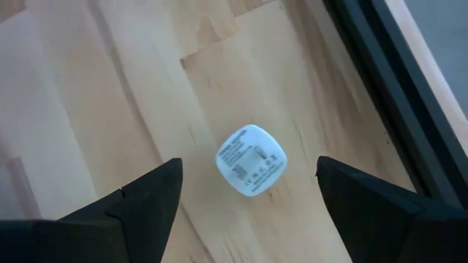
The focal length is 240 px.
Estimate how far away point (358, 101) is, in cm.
14.2
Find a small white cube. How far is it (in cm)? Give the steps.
Pixel: (251, 161)
Opposite edges: (228, 137), (274, 183)
Span in the image = √((274 − 228)² + (183 − 137)²) = 65 px
Physical span ≈ 3.1 cm
Depth = focal length × physical span / span in the image = 240 × 3.1 / 65 = 11.4 cm
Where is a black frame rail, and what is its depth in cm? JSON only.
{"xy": [395, 95], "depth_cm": 12.5}
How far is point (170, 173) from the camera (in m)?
0.088
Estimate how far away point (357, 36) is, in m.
0.131
